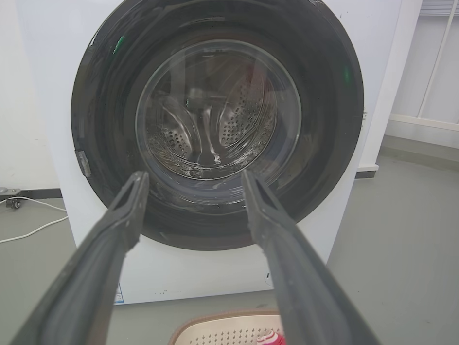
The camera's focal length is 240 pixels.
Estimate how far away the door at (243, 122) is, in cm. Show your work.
Actual size ≈ 48.2 cm
Edge pixels: (71, 122), (361, 122)
Size in the image = 361 - 71 = 290 px
Depth = focal length × actual size / size in the image = 240 × 48.2 / 290 = 39.9 cm
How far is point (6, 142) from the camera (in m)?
0.990
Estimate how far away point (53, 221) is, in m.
0.985
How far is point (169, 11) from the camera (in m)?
0.326
